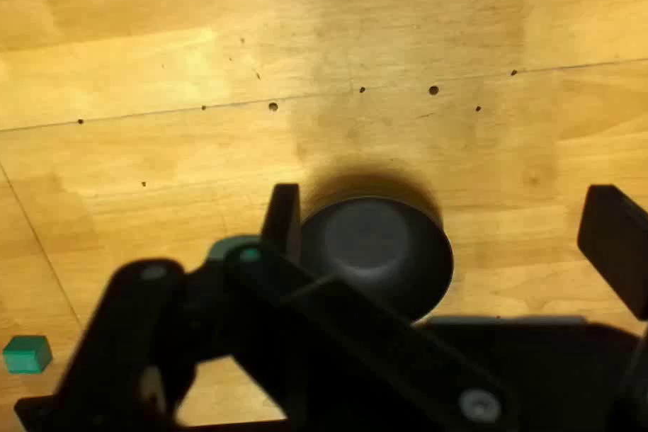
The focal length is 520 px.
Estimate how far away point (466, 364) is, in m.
0.074
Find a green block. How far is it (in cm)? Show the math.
Location: (27, 353)
Opposite edges: (27, 336), (27, 372)
Size in pixels = 372 - 336 = 36 px
Physical size ≈ 4.6 cm
Depth = focal length × physical size / size in pixels = 520 × 4.6 / 36 = 66.4 cm
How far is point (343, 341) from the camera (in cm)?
8.2
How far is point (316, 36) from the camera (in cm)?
50.8
